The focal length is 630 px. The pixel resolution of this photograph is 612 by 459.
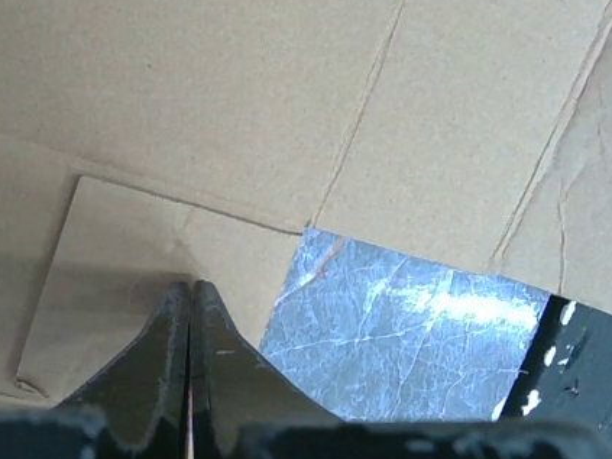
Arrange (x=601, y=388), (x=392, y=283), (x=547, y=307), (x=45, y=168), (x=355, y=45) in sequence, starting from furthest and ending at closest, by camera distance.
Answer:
(x=601, y=388), (x=547, y=307), (x=392, y=283), (x=355, y=45), (x=45, y=168)

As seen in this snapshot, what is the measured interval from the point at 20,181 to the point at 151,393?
0.07 m

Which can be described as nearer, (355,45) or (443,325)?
(355,45)

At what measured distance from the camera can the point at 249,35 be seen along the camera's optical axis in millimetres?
135

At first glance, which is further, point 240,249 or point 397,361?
point 397,361

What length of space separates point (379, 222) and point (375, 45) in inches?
1.76

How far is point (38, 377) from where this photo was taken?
5.45 inches

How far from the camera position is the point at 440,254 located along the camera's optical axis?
0.591 ft

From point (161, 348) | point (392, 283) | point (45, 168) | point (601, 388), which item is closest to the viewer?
point (161, 348)

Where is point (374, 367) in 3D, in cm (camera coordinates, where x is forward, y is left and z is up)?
(18.6, -1.8, -3.9)

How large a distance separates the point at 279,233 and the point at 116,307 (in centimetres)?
4.3

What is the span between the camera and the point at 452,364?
19.9 cm

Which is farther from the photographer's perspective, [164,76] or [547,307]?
[547,307]

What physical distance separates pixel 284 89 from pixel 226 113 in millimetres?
15

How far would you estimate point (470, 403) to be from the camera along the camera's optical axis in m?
0.21

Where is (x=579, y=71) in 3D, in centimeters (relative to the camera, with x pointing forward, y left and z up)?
(17.8, -7.1, 4.2)

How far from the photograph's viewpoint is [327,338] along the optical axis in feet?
0.57

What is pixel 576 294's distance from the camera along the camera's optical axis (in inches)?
8.18

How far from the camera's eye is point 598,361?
228 millimetres

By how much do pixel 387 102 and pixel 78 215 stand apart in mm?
78

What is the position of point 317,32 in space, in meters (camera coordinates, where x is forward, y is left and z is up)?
(0.143, -0.002, 0.044)

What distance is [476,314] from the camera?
0.20m

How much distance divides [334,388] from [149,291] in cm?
6.6
